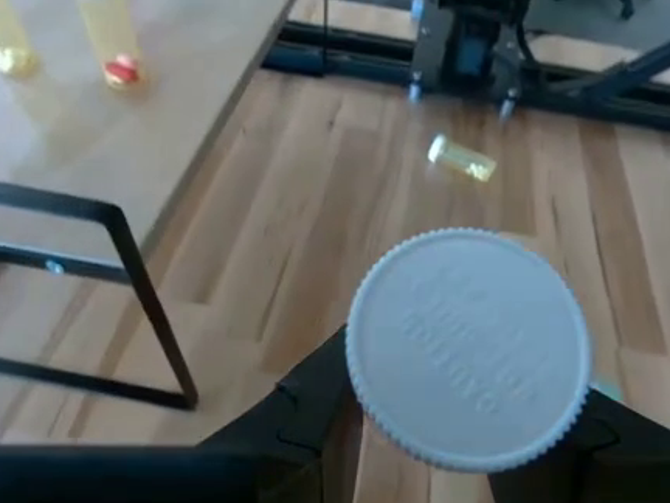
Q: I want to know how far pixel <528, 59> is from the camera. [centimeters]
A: About 55.5 cm.
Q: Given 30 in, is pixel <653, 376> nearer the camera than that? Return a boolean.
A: True
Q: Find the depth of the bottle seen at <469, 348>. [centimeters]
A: About 6.2 cm.
